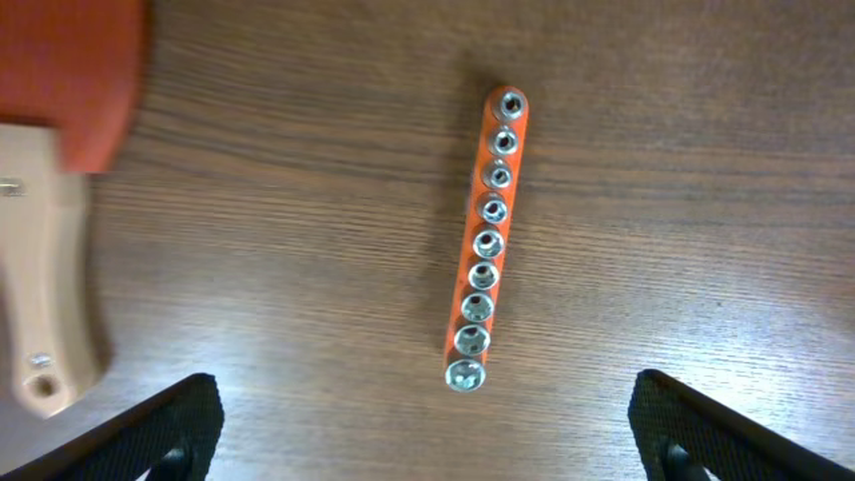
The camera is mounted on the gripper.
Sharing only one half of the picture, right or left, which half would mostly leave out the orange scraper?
Right.
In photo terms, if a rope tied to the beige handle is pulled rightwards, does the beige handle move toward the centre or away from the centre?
Toward the centre.
